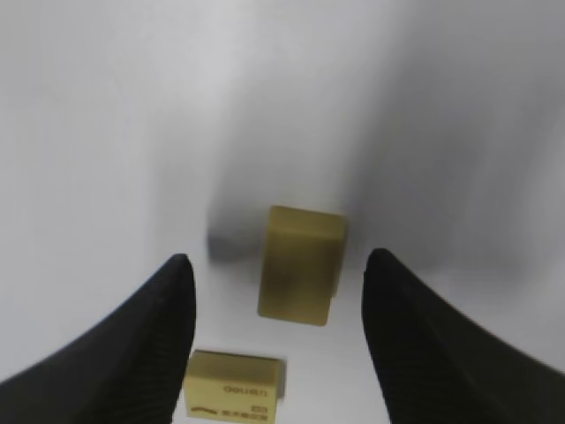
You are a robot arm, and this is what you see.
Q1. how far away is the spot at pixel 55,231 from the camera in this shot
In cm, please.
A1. Approx. 13.7 cm

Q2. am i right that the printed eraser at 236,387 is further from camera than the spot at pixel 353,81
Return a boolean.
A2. True

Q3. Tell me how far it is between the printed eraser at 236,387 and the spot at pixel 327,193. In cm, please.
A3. Approx. 7.5 cm

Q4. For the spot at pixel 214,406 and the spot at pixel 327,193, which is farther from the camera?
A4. The spot at pixel 214,406

